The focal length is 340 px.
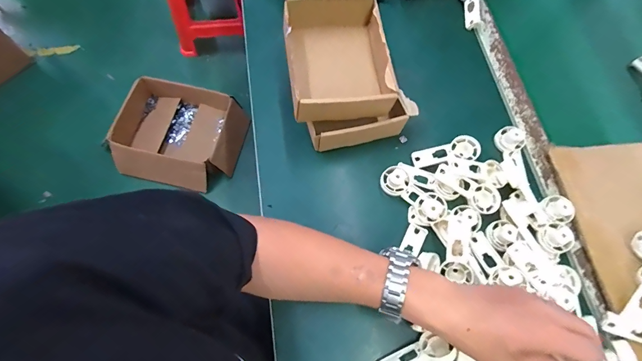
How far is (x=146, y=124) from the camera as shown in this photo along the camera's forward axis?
1251mm

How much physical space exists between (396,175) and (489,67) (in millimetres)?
279

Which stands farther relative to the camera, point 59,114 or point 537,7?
point 59,114

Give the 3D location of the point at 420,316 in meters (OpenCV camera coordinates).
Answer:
(0.100, 0.136, 0.339)

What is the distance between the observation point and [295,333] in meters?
0.414

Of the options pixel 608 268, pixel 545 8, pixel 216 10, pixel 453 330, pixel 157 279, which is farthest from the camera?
pixel 216 10

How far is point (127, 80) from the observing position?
1.307 metres

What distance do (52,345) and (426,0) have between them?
68.7cm

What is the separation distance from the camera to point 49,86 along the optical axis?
123.4cm

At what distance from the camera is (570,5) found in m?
0.765

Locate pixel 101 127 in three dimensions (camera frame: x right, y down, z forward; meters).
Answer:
(-0.883, -0.211, 1.332)

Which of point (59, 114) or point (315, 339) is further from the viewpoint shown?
point (59, 114)

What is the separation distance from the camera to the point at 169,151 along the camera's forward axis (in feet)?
4.094

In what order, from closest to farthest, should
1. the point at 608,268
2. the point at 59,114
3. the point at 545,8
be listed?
the point at 608,268, the point at 545,8, the point at 59,114

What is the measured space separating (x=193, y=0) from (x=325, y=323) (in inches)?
67.51

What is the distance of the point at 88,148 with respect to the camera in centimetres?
133.6

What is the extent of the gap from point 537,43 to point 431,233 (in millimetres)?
623

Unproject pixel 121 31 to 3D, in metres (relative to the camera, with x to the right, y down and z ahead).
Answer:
(-0.757, -0.565, 1.256)

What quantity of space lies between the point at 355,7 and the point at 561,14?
0.591 m

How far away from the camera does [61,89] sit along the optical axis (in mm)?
1231

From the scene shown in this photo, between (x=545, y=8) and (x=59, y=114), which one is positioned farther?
(x=59, y=114)

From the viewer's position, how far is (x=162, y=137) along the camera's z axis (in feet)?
4.068

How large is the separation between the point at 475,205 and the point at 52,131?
1.481 meters
